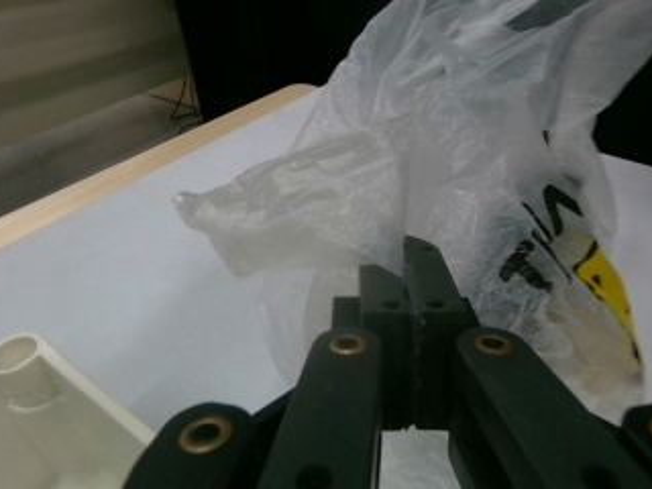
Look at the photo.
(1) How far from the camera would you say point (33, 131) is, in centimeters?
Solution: around 140.5 centimeters
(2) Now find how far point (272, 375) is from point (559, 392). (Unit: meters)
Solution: around 0.217 meters
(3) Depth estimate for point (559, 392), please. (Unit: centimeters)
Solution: around 5.9 centimeters
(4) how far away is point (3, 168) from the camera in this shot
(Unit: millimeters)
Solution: around 1597 millimeters
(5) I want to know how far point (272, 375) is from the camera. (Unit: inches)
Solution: around 10.2 inches
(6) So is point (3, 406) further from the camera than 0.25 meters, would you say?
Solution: no
